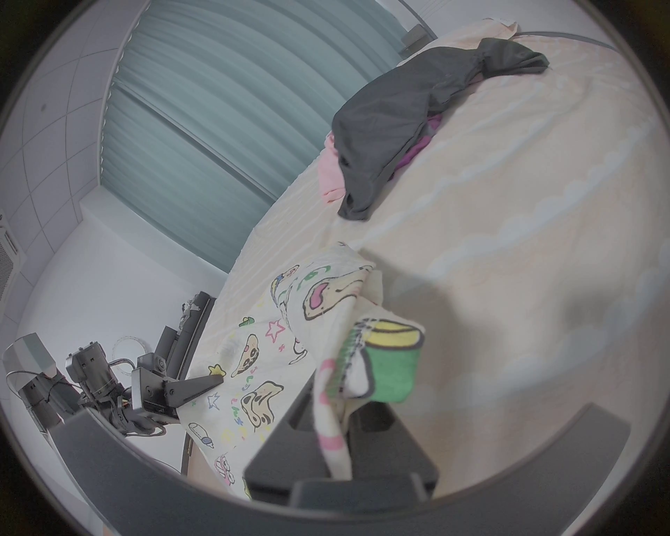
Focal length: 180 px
the surface at x=277, y=186 depth (from camera): 150 centimeters.
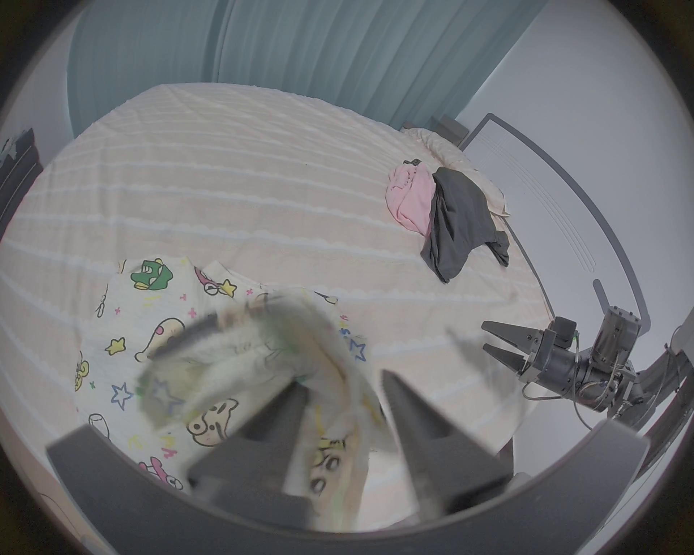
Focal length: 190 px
the surface at x=385, y=126 depth (from camera): 87 centimeters.
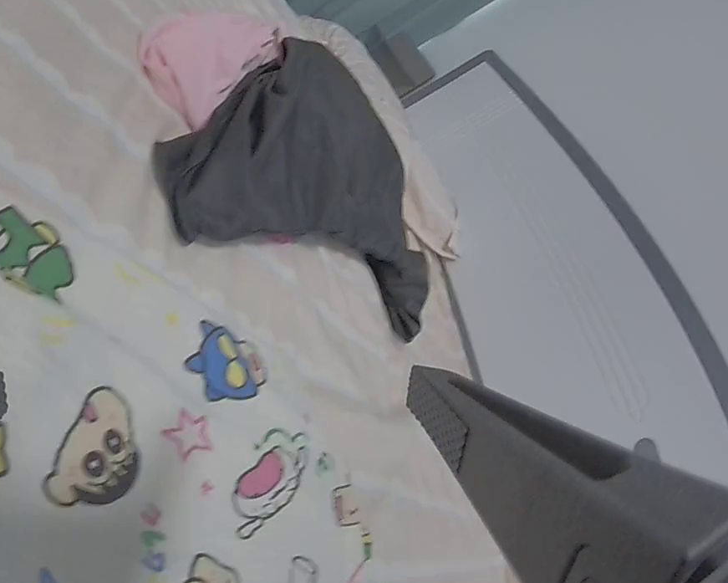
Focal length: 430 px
the surface at x=106, y=102 depth (from camera): 23 centimeters.
